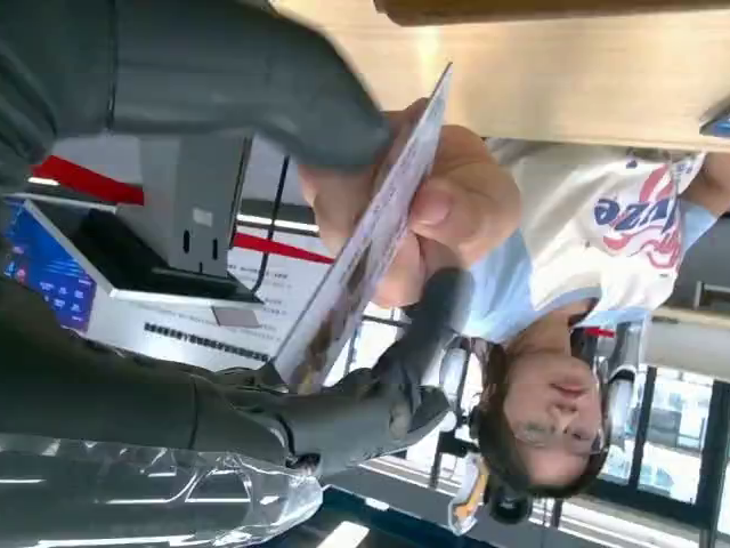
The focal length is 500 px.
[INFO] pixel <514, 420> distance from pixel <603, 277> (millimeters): 244
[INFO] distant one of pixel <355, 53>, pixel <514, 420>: pixel <514, 420>
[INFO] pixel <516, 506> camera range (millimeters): 1825
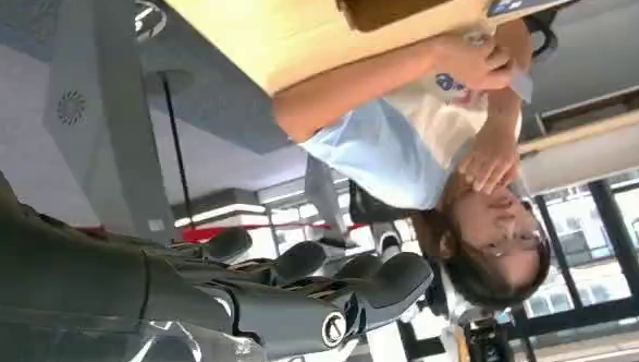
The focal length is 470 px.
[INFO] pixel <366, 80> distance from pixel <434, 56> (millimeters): 112
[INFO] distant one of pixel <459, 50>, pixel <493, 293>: pixel <493, 293>
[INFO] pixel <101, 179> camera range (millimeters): 1153
